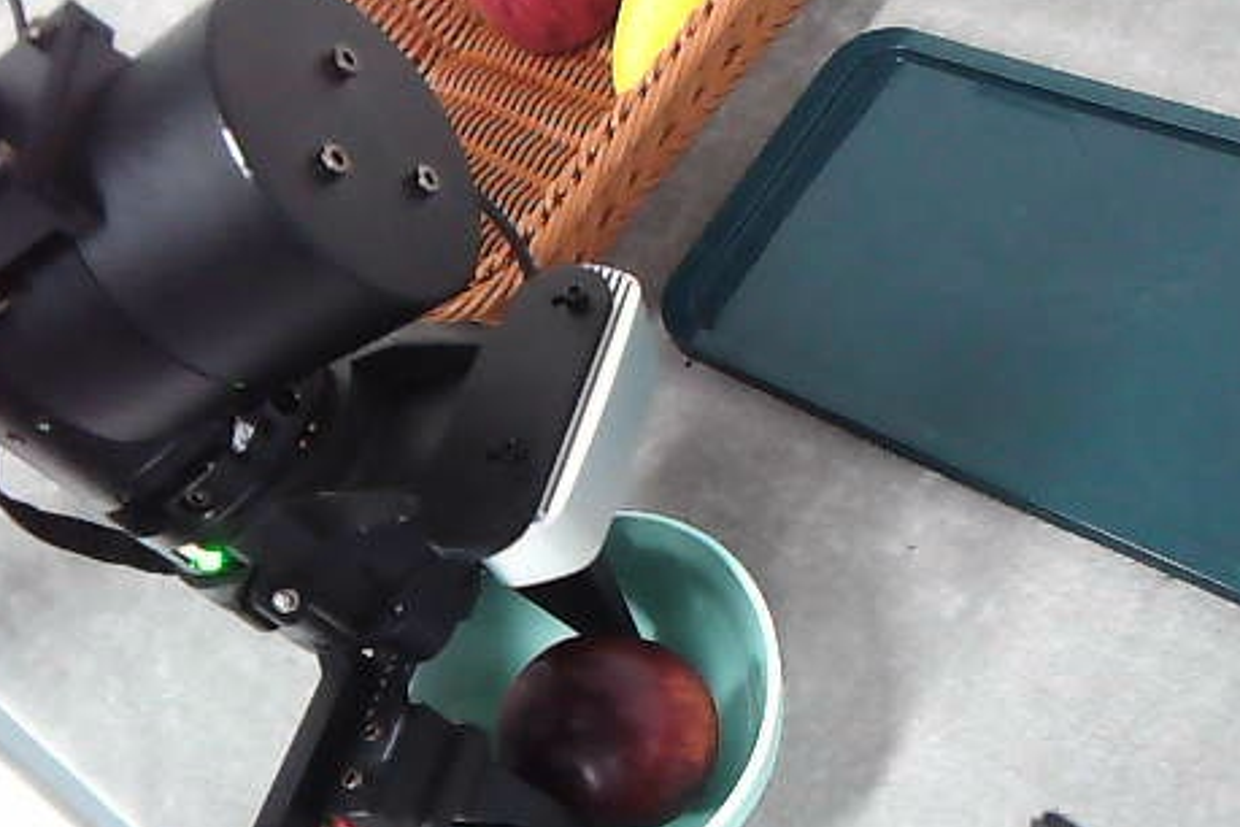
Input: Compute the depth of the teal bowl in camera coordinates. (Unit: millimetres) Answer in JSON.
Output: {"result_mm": 375}
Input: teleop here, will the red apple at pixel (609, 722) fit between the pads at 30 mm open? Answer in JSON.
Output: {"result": false}
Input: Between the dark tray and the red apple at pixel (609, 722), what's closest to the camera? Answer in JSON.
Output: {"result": "red apple"}
